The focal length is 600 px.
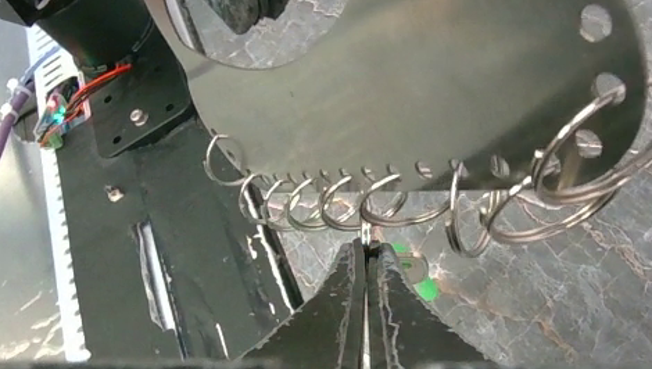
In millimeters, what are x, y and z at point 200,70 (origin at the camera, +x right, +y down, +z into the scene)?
(-34, -32, 170)

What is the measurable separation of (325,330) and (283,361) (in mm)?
14

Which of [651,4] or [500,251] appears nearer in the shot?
[500,251]

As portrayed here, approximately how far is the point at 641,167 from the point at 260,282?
0.625 ft

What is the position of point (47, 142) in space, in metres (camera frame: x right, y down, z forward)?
(-0.184, -0.028, 0.415)

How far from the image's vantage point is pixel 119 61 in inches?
16.52

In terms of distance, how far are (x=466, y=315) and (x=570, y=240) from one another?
0.186ft

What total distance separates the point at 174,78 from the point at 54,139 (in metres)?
0.092

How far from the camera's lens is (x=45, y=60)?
0.484m

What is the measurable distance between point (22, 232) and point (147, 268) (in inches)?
4.33

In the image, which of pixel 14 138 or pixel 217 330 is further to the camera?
pixel 14 138

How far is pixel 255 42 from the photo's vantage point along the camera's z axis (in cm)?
40.0

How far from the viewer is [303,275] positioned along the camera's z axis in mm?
302

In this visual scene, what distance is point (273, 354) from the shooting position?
0.265 feet

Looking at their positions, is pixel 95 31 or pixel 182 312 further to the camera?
pixel 95 31

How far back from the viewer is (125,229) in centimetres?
35.9

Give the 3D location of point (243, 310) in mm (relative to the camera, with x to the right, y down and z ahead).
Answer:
(-41, 63, 305)

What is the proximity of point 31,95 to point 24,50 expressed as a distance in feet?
0.182

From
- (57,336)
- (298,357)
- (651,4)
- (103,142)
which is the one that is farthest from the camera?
(103,142)

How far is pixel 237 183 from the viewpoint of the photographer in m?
0.343

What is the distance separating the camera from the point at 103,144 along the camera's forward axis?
39.5 cm

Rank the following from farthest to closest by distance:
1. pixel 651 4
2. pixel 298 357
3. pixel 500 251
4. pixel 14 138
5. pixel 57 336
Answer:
pixel 14 138, pixel 57 336, pixel 651 4, pixel 500 251, pixel 298 357

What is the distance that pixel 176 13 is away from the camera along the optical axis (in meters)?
0.172
